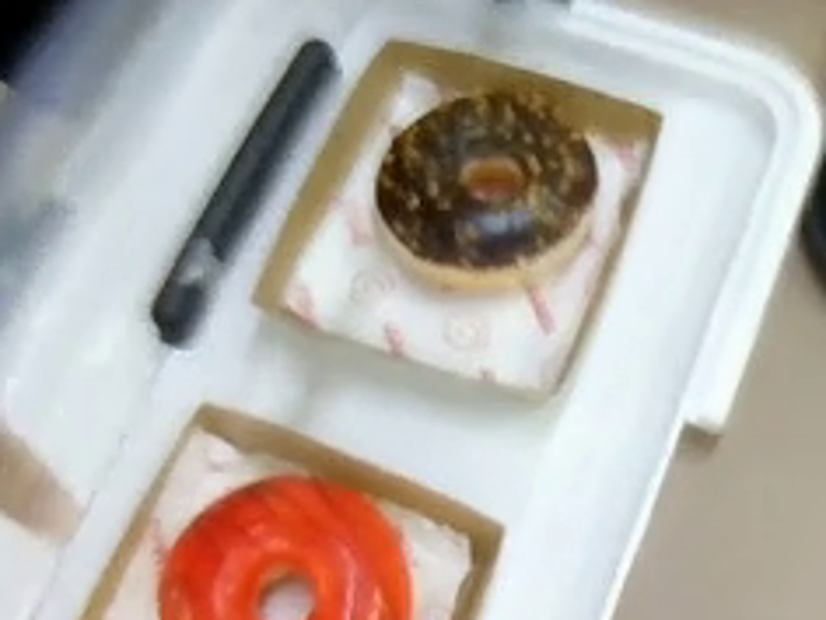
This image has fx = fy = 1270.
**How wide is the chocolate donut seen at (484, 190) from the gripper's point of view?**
Maybe 9.1 cm.

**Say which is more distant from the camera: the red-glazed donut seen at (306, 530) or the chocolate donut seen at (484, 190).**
the chocolate donut

